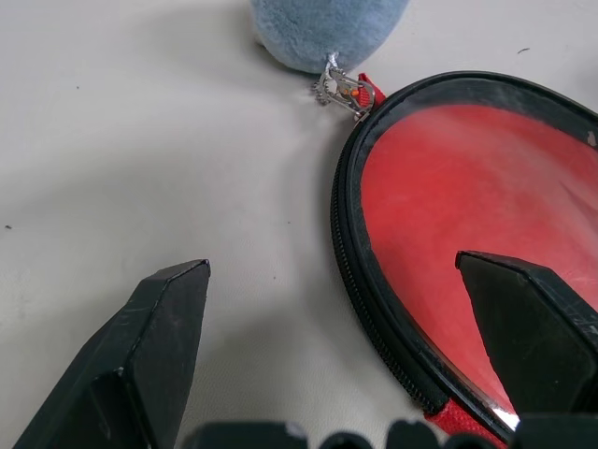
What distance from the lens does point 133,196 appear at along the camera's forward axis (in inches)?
5.40

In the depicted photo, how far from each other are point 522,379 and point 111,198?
0.447 ft

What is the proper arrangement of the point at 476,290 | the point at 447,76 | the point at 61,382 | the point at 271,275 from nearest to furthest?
the point at 61,382 → the point at 476,290 → the point at 271,275 → the point at 447,76

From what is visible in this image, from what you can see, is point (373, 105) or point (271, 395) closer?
point (271, 395)

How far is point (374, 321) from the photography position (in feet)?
0.377

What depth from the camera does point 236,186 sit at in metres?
0.147

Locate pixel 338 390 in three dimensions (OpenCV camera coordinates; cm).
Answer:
(1.3, 5.1, 11.4)

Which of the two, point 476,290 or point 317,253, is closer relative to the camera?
point 476,290

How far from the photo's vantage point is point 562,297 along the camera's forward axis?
0.069 meters

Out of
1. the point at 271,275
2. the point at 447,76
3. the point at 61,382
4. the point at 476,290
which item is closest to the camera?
the point at 61,382

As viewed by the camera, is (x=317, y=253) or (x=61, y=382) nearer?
(x=61, y=382)

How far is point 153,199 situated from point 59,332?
0.054m

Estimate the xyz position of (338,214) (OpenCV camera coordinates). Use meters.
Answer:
(0.015, -0.004, 0.133)

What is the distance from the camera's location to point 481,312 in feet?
0.294

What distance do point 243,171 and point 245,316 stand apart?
6.1 cm

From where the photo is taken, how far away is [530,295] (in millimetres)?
73

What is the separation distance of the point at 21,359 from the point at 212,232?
6.8 cm

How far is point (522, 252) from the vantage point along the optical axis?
0.491ft

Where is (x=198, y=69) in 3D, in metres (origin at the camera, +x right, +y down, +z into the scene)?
(-0.048, -0.076, 0.176)

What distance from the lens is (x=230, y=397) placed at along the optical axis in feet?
0.349

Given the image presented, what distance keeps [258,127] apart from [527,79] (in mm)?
183

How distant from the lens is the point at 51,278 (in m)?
0.117
